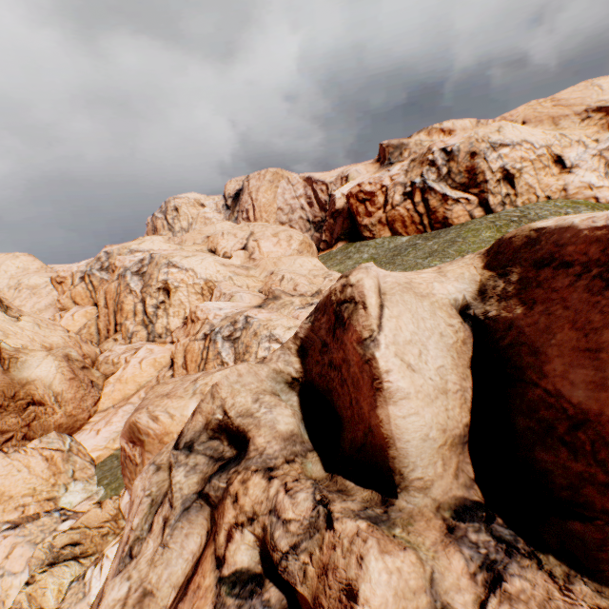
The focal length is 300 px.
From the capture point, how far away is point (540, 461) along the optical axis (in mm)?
2984

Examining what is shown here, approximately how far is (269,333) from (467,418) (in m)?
21.6

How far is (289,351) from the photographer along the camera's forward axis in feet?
18.2

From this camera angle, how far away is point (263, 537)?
3270 millimetres

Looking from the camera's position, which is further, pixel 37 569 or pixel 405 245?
pixel 405 245

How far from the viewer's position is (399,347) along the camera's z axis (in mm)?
3537

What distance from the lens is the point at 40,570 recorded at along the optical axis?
723 centimetres

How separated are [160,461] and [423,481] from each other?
5.11m

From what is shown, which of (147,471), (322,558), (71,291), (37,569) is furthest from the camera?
(71,291)

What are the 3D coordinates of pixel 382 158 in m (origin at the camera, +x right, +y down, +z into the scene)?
(19.47, -36.67, 76.44)

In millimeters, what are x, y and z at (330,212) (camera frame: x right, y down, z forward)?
(6112, -21449, 71125)

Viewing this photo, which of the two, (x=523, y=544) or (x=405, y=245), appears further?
(x=405, y=245)

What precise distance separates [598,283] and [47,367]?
32603 mm

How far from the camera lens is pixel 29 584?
23.4 feet

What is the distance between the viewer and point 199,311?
3017 centimetres

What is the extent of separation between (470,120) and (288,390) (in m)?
83.8

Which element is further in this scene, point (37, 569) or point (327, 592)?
point (37, 569)

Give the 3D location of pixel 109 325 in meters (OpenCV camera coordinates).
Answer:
(-29.90, 3.29, 46.78)

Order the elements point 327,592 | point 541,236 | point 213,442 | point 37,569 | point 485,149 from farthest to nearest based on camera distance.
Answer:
point 485,149 → point 37,569 → point 213,442 → point 541,236 → point 327,592

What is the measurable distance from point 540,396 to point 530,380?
0.72 ft

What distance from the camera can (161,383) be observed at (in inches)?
390

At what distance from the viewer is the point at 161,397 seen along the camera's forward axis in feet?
26.5

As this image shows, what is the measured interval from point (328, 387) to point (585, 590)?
315 centimetres
